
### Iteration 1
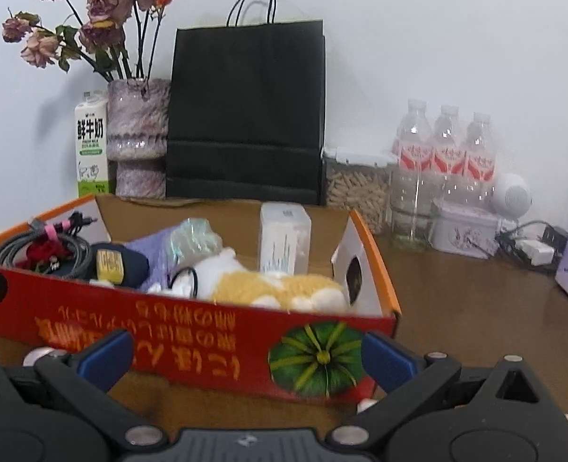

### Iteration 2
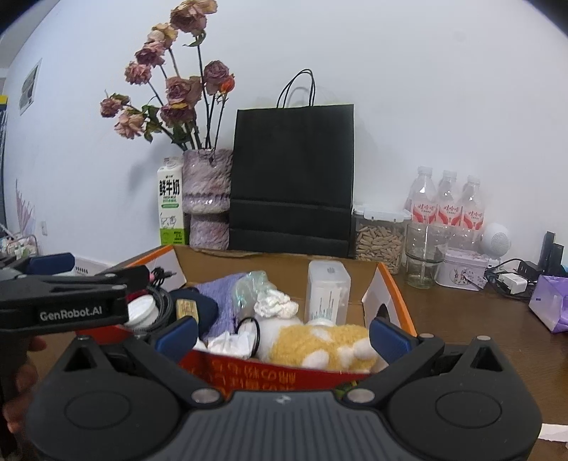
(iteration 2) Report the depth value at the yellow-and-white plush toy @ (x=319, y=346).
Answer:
~201mm
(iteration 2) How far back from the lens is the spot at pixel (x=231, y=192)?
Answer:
~549mm
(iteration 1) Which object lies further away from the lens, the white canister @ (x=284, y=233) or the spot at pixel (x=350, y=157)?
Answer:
the spot at pixel (x=350, y=157)
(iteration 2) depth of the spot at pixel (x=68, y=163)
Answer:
~857mm
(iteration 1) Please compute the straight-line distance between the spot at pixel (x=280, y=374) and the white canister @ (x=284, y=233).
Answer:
~124mm
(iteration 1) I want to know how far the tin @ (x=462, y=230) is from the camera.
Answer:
~488mm
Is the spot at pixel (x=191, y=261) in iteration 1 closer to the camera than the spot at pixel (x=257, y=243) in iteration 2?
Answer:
yes
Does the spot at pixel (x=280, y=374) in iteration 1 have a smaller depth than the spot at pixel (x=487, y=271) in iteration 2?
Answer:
yes
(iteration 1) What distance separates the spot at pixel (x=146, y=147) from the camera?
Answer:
~564mm
